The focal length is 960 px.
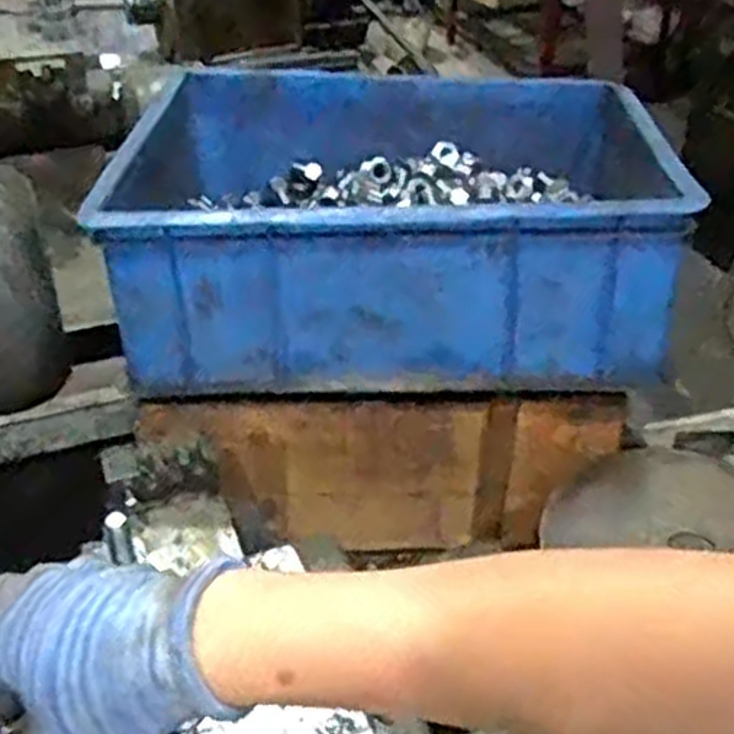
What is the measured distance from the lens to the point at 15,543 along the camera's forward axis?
1410mm

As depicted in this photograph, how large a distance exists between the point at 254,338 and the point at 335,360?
0.189ft

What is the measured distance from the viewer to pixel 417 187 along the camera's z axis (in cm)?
75.6

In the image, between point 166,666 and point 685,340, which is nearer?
point 166,666

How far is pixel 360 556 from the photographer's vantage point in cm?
78.0

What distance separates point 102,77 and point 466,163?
70.7cm

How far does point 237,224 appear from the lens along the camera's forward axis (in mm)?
597

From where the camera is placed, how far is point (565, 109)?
838 mm

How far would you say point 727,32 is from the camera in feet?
7.726

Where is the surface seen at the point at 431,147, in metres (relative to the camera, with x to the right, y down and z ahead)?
(0.059, -0.199, 0.865)

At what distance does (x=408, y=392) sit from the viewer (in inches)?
26.68

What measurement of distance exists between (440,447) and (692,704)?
43.5 cm

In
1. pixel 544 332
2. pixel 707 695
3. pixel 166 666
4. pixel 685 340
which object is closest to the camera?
pixel 707 695

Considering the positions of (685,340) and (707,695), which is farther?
(685,340)

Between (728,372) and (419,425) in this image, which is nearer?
(419,425)

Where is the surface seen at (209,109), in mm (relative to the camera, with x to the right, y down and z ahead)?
(-140, -229, 851)

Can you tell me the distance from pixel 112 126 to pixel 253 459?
686mm

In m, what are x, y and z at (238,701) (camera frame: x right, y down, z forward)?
(-0.046, 0.119, 0.354)

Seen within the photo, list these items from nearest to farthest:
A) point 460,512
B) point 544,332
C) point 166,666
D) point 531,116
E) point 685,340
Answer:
point 166,666
point 544,332
point 460,512
point 531,116
point 685,340

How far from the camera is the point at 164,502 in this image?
62.0 cm

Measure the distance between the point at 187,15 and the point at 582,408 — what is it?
0.840 meters

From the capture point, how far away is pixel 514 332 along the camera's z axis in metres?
0.654

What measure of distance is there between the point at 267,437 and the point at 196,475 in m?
0.087
